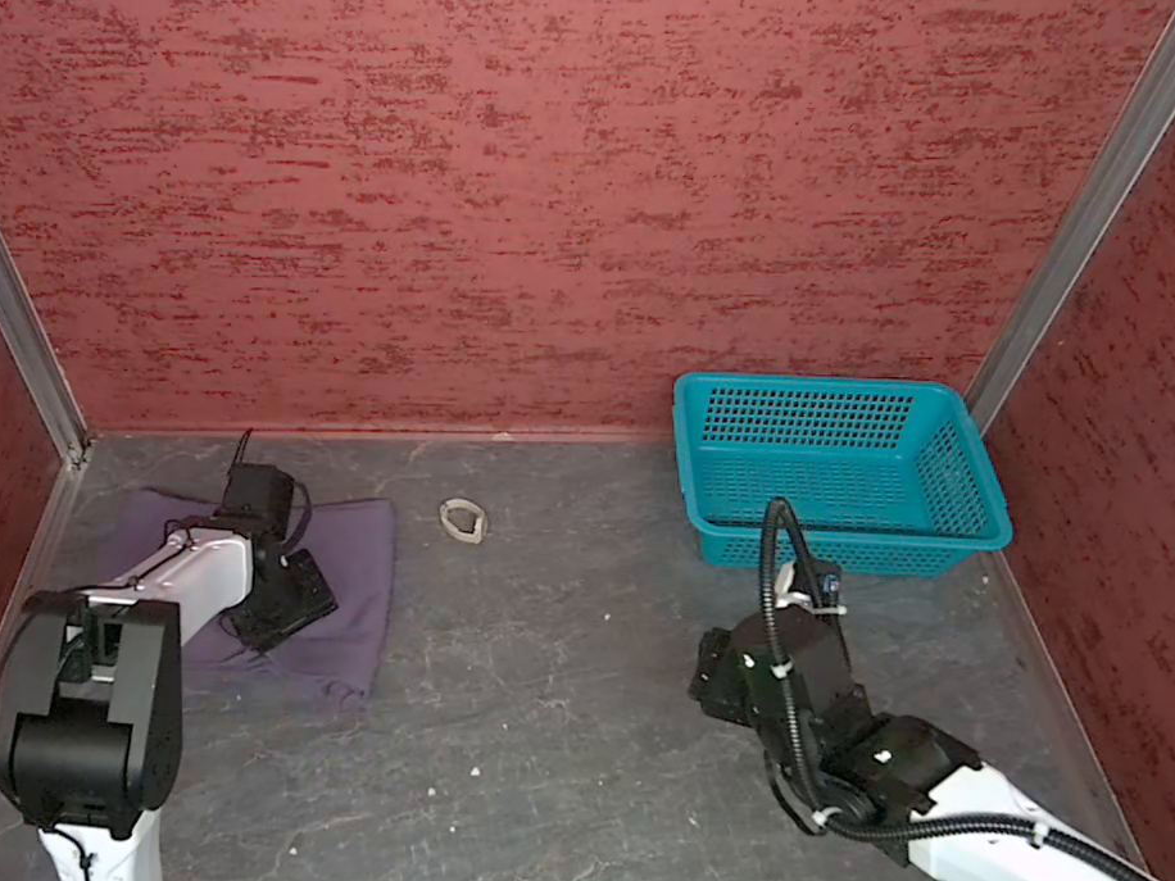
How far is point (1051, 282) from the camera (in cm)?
105.9
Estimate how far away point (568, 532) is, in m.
1.14
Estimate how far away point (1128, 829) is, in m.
0.96
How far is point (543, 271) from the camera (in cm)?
106.0
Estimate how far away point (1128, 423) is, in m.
0.96
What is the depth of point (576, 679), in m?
1.02
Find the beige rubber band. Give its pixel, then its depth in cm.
(475, 536), 111.7 cm
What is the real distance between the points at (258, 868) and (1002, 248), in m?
1.04
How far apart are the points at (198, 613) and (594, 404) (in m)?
0.71
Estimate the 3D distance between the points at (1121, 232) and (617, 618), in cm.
67.3
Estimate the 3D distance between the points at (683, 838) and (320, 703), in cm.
39.6
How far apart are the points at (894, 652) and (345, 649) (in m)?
0.61
